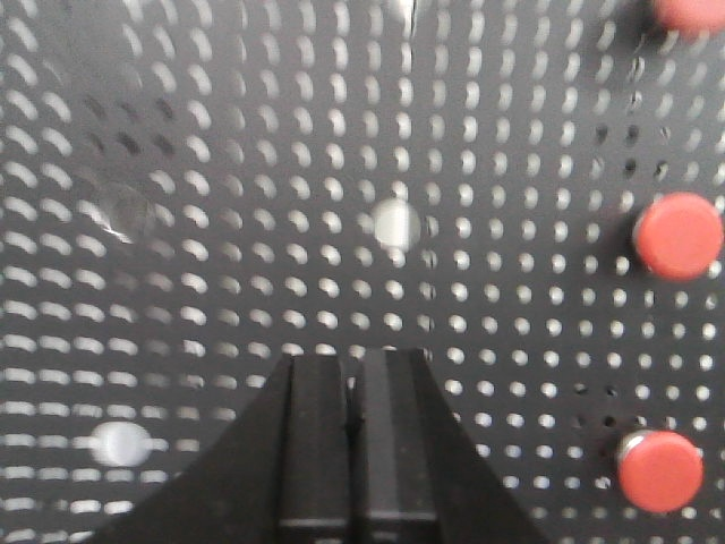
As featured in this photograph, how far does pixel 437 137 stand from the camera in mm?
253

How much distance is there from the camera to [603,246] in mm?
260

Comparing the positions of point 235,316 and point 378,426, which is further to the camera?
point 235,316

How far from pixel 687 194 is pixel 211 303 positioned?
0.224m

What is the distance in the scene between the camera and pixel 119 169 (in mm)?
246

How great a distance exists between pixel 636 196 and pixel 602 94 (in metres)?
0.049

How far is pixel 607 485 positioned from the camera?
274mm

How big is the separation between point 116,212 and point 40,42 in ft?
0.255

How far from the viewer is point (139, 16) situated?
239 millimetres

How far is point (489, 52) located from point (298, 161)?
0.318ft

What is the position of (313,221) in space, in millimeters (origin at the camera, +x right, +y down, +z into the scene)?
(-17, -12, 252)

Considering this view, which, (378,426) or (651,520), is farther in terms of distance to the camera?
(651,520)

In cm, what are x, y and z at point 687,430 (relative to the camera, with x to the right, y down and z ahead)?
(16.3, 8.9, 27.4)

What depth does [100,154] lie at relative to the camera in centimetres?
24.6

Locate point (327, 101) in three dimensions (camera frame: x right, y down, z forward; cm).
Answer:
(-1.0, -6.5, 24.7)

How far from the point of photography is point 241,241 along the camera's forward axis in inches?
9.90

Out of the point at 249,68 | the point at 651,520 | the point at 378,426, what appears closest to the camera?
the point at 378,426

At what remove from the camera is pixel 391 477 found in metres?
0.074

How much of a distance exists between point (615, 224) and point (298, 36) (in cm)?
16.7

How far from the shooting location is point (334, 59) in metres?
0.244

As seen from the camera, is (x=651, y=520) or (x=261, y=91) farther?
(x=651, y=520)

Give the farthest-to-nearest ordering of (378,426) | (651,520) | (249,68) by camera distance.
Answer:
(651,520), (249,68), (378,426)
